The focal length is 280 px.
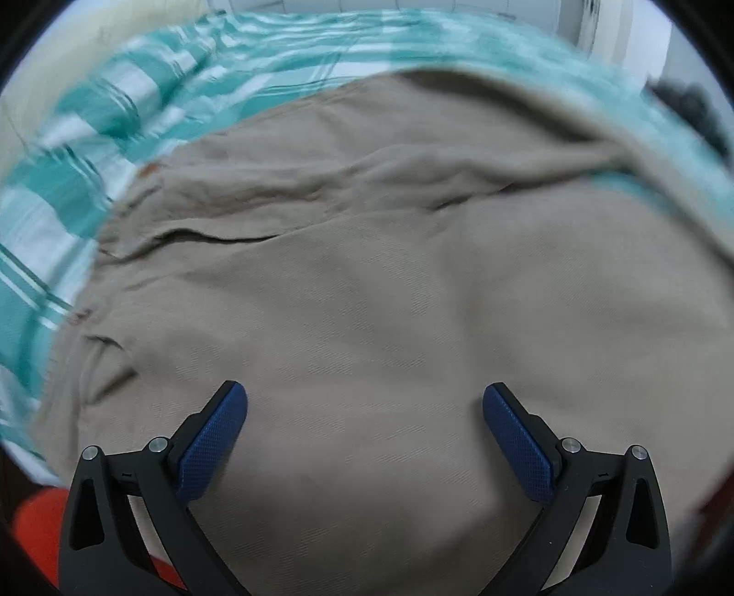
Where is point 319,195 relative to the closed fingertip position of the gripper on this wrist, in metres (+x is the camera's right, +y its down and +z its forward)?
(-0.026, -0.098, 0.025)

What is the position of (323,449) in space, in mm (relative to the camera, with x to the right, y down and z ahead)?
(-14, 52, 91)

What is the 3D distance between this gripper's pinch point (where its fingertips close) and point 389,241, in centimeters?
6.9

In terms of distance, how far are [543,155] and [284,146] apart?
0.207 meters

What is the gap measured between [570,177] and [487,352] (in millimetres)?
165

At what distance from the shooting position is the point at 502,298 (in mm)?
122

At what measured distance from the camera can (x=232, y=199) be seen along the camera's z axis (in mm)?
156

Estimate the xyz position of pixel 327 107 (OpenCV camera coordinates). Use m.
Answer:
(-0.036, -0.193, 0.231)

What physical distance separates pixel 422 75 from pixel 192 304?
30.8 centimetres

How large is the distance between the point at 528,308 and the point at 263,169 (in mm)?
176

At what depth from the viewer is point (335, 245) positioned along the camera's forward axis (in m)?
0.141

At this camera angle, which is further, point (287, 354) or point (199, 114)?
point (199, 114)

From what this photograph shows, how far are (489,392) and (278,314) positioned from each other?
3.67 inches

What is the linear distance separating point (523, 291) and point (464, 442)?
77 mm

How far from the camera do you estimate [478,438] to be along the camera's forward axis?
92mm

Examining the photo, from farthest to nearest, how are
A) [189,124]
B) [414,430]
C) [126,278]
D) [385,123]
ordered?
[189,124] > [385,123] > [126,278] > [414,430]

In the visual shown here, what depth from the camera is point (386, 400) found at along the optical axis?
10.5 centimetres

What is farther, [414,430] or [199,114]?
[199,114]

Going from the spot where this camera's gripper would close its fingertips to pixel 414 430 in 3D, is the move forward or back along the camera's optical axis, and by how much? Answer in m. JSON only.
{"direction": "back", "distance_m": 0.035}

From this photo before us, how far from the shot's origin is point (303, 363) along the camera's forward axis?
0.371 feet

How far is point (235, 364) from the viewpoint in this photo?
109mm

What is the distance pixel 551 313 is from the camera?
0.116m

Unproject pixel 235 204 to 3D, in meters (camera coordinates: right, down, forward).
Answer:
(-0.080, -0.061, 0.156)

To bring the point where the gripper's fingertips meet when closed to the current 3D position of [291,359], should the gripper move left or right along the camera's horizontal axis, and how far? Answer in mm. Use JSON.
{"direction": "left", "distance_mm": 30}

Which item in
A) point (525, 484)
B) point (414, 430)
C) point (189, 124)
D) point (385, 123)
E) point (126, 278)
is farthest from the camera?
point (189, 124)

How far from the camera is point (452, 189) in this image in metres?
0.153

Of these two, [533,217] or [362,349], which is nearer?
[362,349]
